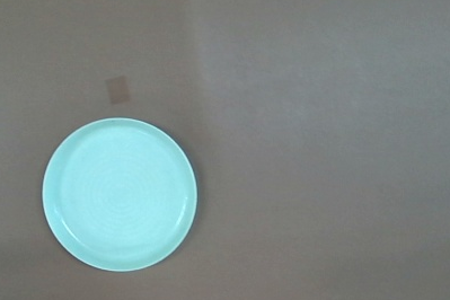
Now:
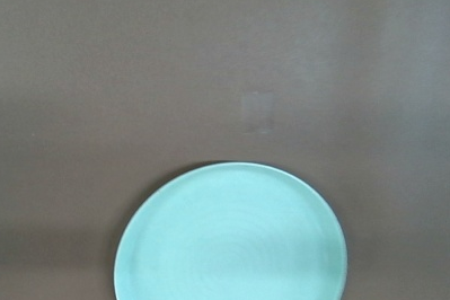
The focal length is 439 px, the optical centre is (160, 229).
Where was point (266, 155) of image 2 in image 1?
[129, 115]
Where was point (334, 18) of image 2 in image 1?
[150, 27]
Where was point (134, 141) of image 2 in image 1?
[45, 119]
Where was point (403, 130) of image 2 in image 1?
[213, 86]
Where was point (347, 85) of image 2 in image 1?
[170, 64]
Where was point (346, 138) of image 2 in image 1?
[178, 96]
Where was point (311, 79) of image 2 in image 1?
[146, 64]
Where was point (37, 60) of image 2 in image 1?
out of view
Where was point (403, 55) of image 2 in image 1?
[199, 41]
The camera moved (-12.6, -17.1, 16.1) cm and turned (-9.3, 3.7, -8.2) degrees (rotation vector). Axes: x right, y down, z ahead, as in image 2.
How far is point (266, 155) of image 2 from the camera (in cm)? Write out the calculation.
Same point in image 1: (129, 115)
Lens distortion: small
With the camera's turn undone = (129, 115) rotated by (9.3, -3.7, 8.2) degrees = (121, 28)
Disparity in x = 121 - 266 = -145 px
Pixels from centre = 121 - 160 = -39 px
Depth = (focal length × move right - pixels from centre × move ahead) / disparity = (439 × (-12.6) - (-39) × 16.1) / (-145) = (-5531.4 - (-627.9)) / (-145) = -4903.5 / (-145) = 33.8 cm
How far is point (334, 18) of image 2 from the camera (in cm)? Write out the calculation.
Same point in image 1: (150, 27)
Lens distortion: small
With the camera's turn undone = (150, 27) rotated by (9.3, -3.7, 8.2) degrees = (156, -69)
Disparity in x = 156 - 334 = -178 px
Pixels from centre = 156 - 160 = -4 px
Depth = (focal length × move right - pixels from centre × move ahead) / disparity = (439 × (-12.6) - (-4) × 16.1) / (-178) = (-5531.4 - (-64.4)) / (-178) = -5467 / (-178) = 30.7 cm
